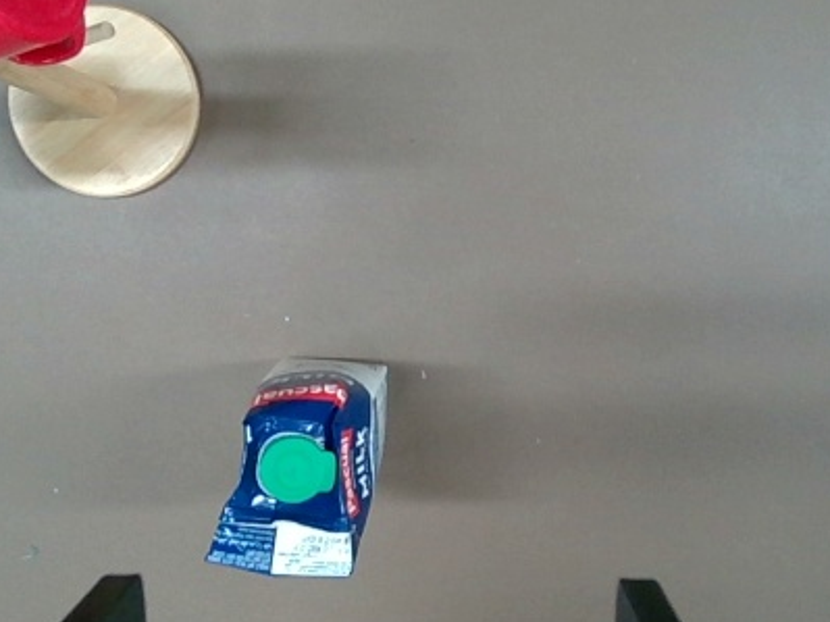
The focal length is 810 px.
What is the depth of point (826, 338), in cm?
57.3
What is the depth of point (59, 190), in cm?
55.0
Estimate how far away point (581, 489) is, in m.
0.582
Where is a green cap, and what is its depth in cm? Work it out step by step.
Location: (296, 471)
Endpoints: (256, 468), (335, 468)
Size in the image = 335 - 256 = 79 px
Actual size ~ 3.7 cm
Depth = focal length * actual size / size in the image = 810 * 3.7 / 79 = 37.9 cm
